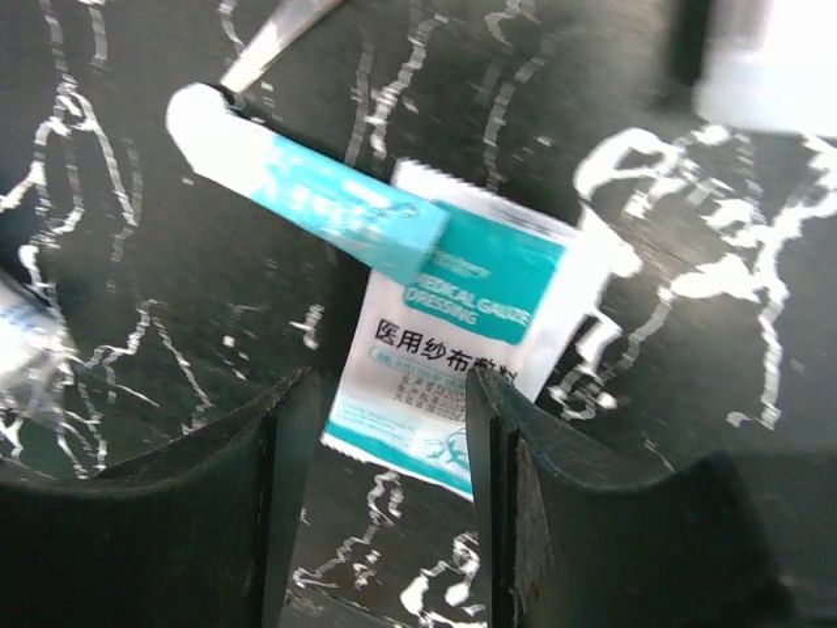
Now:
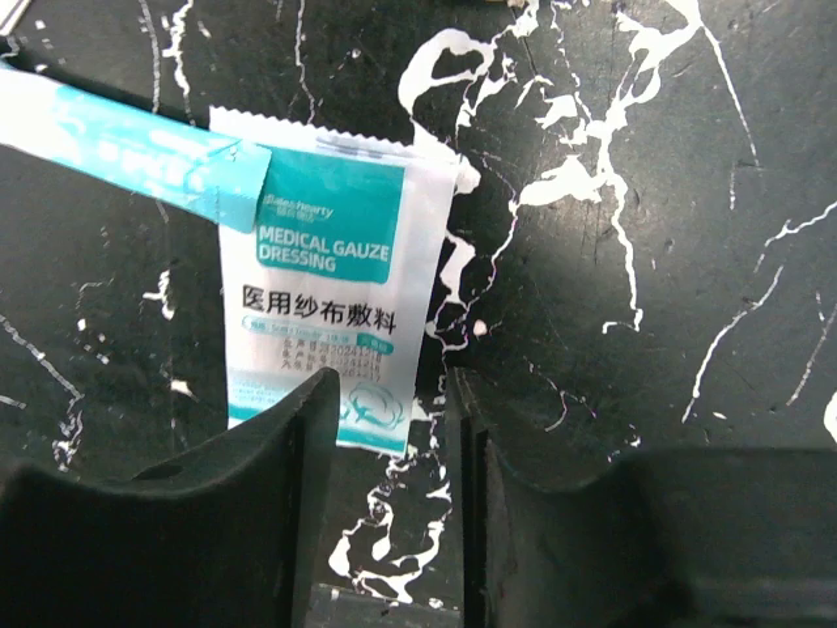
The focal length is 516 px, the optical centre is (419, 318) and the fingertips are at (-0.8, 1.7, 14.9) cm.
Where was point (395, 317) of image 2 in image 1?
[517, 377]
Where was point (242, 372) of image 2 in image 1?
[353, 395]
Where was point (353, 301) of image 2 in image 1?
[481, 355]
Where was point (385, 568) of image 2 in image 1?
[455, 613]
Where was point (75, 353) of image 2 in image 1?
[215, 366]
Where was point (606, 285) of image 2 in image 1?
[742, 379]
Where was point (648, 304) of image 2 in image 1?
[788, 405]
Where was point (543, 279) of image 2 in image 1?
[679, 364]
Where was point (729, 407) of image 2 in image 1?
out of view
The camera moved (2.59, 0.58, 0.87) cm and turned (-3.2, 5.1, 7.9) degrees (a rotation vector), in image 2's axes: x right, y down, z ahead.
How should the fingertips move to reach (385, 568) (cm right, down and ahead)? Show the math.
Match in image 1: (455, 613)
Lens distortion: small
Without the rotation = (455, 613) rotated by (3.2, -5.1, -7.9) degrees = (446, 570)
Parallax in x = 446 - 385 = 61 px
Pixels from centre = 446 - 419 = 27 px
Depth = (focal length * move right - pixels from centre * move ahead) / parallax = (516 * 2.59 - 27 * 0.87) / 61 = (1336.44 - 23.49) / 61 = 1312.95 / 61 = 21.5 cm
Right of the camera = (x - centre x) * depth / focal length = (385 - 419) * 21.5 / 516 = -1.4 cm
Down from the camera = (y - centre y) * depth / focal length = (568 - 318) * 21.5 / 516 = 10.4 cm
Offset = (right, down, depth) - fingertips = (-1.4, 10.4, 21.5) - (-0.8, 1.7, 14.9) = (-0.6, 8.7, 6.6) cm
Would closing now pinch that exact spot? no
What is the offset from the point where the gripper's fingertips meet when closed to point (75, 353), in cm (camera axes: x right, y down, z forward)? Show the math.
Match in image 1: (215, 366)
Lens distortion: small
Without the rotation = (215, 366) rotated by (3.2, -5.1, -7.9) degrees = (168, 370)
Parallax in x = 168 - 75 = 93 px
Pixels from centre = 168 - 419 = -251 px
Depth = (focal length * move right - pixels from centre * move ahead) / parallax = (516 * 2.59 - (-251) * 0.87) / 93 = (1336.44 - (-218.37)) / 93 = 1554.81 / 93 = 16.7 cm
Right of the camera: about -11.3 cm
Down from the camera: about 1.2 cm
Offset = (right, down, depth) - fingertips = (-11.3, 1.2, 16.7) - (-0.8, 1.7, 14.9) = (-10.5, -0.5, 1.8) cm
Would closing now pinch that exact spot? no
